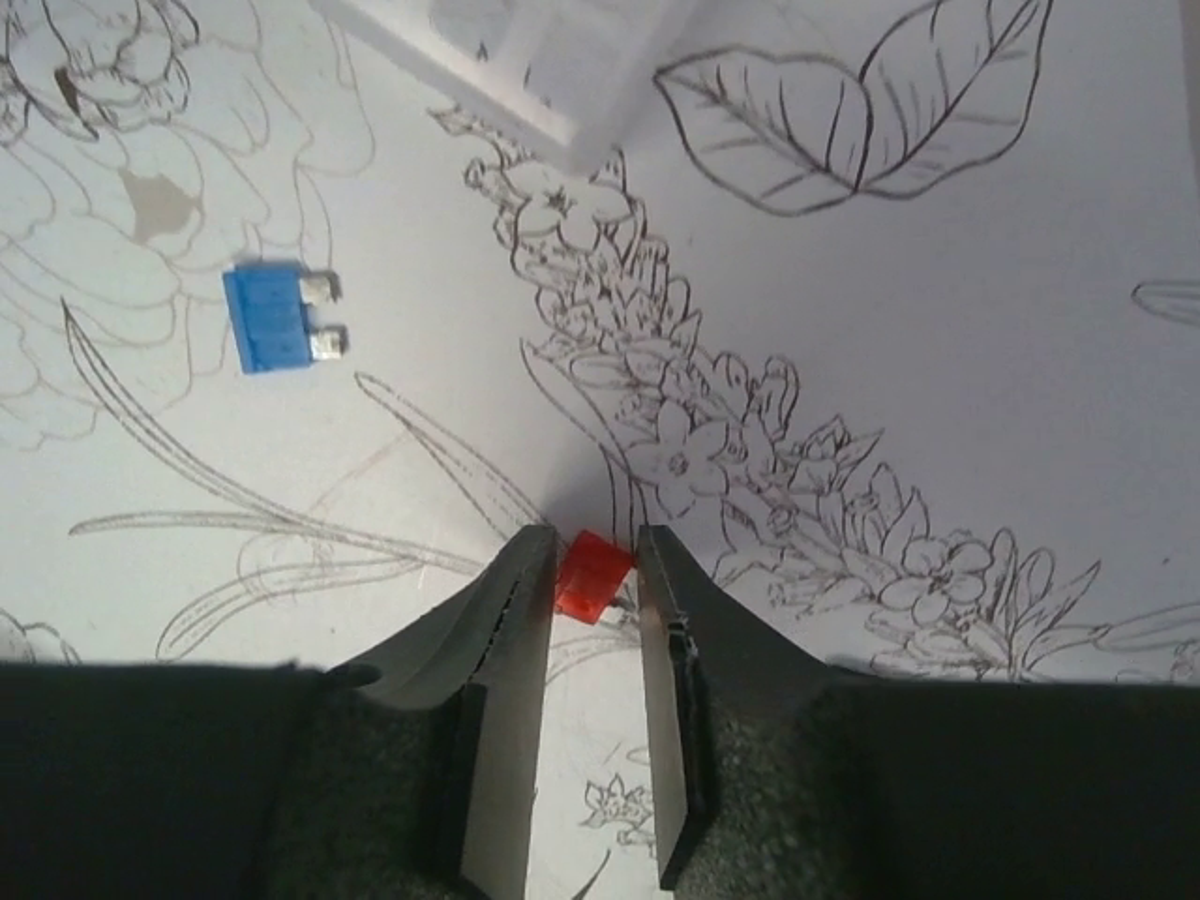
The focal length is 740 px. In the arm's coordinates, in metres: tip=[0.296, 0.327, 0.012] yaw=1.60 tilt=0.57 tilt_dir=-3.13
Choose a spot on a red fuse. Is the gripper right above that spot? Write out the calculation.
Red fuse: pixel (593, 570)
Going straight down, the gripper lands at: (578, 539)
Error right in the image: about 0.003 m
Error up in the image: about -0.007 m
Image right, in the arm's axes = (cos(yaw), sin(yaw)) = (cos(1.60), sin(1.60)) = (-0.029, 1.000)
Image up, in the arm's axes = (-sin(yaw), cos(yaw)) = (-1.000, -0.029)
Move = error right * image right + error up * image up = 0.003 * (-0.029, 1.000) + (-0.007) * (-1.000, -0.029) = (0.007, 0.003) m
Goal = tip + move = (0.296, 0.327) + (0.007, 0.003) = (0.303, 0.330) m
Distance to move = sqrt(0.007^2 + 0.003^2) = 0.008 m
Lined up (within 0.02 m)? 0.008 < 0.02, so yes
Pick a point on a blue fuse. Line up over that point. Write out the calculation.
Blue fuse: pixel (269, 295)
Going straight down, the gripper lands at: (578, 539)
Error right in the image: about -0.056 m
Error up in the image: about 0.050 m
Image right, in the arm's axes = (cos(yaw), sin(yaw)) = (cos(1.60), sin(1.60)) = (-0.029, 1.000)
Image up, in the arm's axes = (-sin(yaw), cos(yaw)) = (-1.000, -0.029)
Move = error right * image right + error up * image up = -0.056 * (-0.029, 1.000) + 0.050 * (-1.000, -0.029) = (-0.048, -0.057) m
Goal = tip + move = (0.296, 0.327) + (-0.048, -0.057) = (0.248, 0.270) m
Distance to move = sqrt((-0.048)^2 + (-0.057)^2) = 0.075 m
Lined up already (within 0.02 m)? 0.075 >= 0.02, so no
